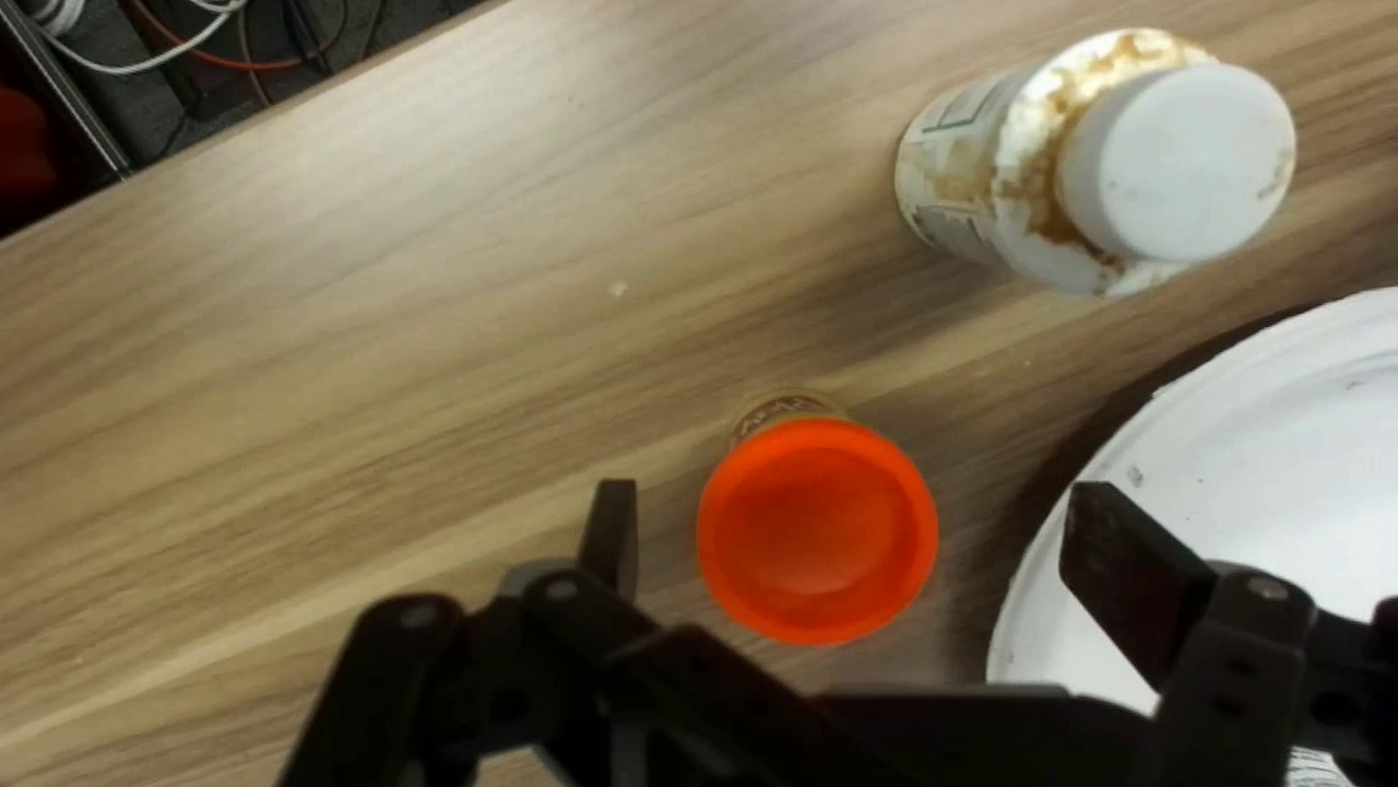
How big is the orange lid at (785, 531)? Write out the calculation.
Real span ≈ 5.0 cm
Edge pixels: (697, 531), (937, 531)
Span in the image = 937 - 697 = 240 px
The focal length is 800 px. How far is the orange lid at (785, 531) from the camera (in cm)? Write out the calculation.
Depth = focal length · real span / span in the image = 800 · 5.0 / 240 = 16.7 cm
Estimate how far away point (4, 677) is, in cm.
24.5
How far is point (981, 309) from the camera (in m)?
0.210
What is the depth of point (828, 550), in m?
0.173
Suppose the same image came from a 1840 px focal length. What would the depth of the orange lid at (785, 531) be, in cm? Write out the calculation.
Depth = focal length · real span / span in the image = 1840 · 5.0 / 240 = 38.3 cm
